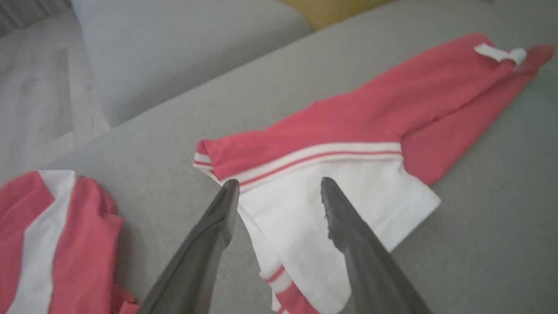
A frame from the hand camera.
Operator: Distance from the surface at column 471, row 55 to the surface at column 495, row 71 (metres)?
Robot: 0.040 m
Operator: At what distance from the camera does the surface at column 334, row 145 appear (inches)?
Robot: 7.4 in
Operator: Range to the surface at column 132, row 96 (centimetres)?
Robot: 42.6 cm
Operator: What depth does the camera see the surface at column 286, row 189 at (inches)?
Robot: 6.8 in
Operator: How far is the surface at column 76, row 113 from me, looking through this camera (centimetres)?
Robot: 98.5 cm
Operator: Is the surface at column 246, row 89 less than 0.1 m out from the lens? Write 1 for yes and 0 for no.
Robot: 0
